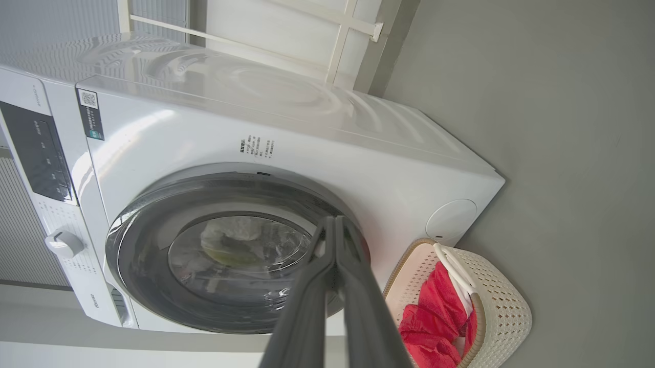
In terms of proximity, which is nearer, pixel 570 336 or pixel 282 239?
pixel 570 336

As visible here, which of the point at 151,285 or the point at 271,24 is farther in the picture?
the point at 271,24

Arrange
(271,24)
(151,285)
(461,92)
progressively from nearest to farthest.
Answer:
1. (151,285)
2. (461,92)
3. (271,24)

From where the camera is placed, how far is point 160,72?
39.5 cm

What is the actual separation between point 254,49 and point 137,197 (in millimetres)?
769

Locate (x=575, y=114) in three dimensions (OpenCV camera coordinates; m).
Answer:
(0.359, -0.100, 0.350)

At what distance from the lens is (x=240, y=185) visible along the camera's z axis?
33.6 cm

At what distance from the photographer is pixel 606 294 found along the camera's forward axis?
0.931 ft

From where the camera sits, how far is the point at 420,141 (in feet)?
1.564

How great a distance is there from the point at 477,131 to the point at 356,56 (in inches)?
25.11

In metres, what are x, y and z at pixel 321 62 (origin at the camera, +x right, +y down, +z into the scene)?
(-0.026, -0.474, 0.978)

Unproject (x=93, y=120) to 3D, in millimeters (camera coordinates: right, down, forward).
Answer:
(-297, -79, 303)

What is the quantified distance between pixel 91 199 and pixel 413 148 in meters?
0.514

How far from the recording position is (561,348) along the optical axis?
31.9 cm

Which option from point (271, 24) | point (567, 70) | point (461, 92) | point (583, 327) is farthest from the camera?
point (271, 24)

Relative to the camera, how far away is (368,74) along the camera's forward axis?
3.076 ft

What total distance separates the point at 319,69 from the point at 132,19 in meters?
0.641

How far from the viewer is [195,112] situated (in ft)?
1.035

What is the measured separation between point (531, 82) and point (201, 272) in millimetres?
717

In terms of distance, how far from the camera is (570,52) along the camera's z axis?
0.367 metres

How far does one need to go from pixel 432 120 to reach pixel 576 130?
320mm

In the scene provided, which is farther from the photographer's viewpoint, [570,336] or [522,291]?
[522,291]

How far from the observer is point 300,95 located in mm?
496
